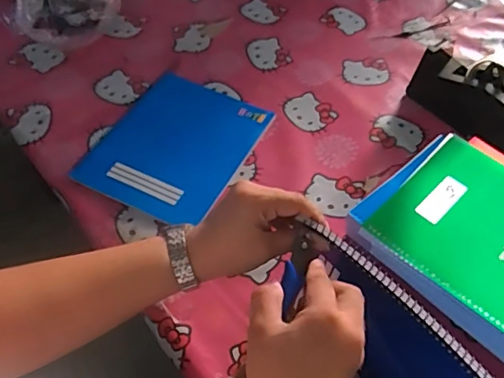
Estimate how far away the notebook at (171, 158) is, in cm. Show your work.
Opposite edges: (70, 176), (273, 114)
True size ~ 31.7 cm
Apparent size = sqrt((273 - 70)**2 + (176 - 114)**2) = 212 px
Focal length ~ 500 px
Distance = focal length * true size / apparent size = 500 * 31.7 / 212 = 74.8 cm
